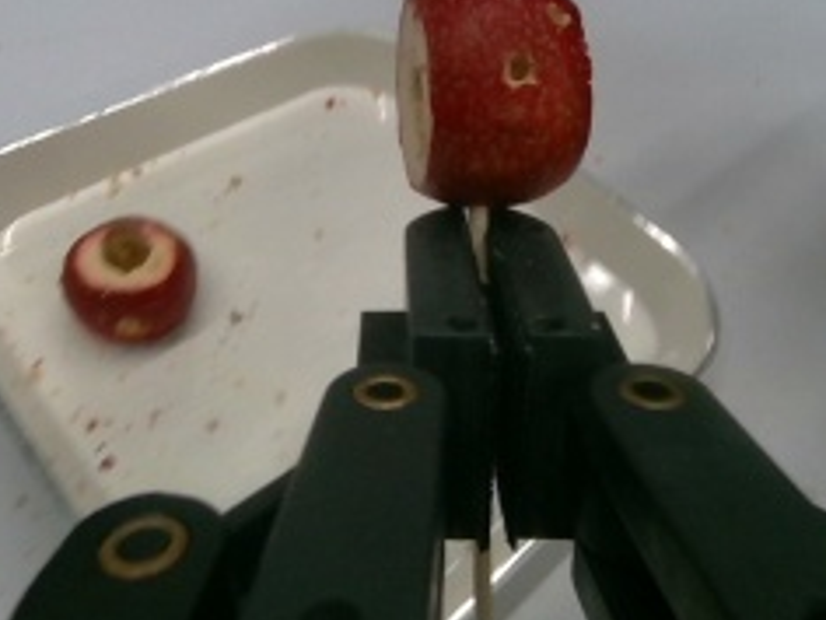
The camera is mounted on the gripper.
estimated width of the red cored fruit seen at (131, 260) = 2.8 centimeters
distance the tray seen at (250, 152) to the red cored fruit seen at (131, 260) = 6.1 centimeters
